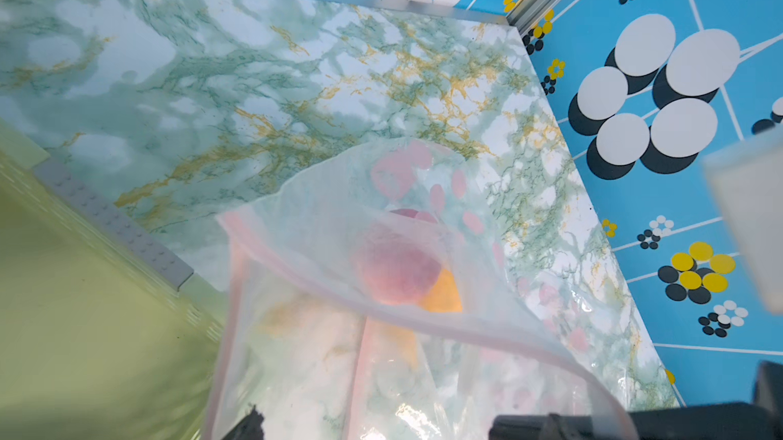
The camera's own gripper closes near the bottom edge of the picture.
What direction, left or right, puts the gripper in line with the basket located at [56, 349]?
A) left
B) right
A
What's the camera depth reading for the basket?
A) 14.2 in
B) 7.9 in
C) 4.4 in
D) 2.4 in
B
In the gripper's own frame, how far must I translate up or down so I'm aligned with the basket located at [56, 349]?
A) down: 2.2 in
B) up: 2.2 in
A
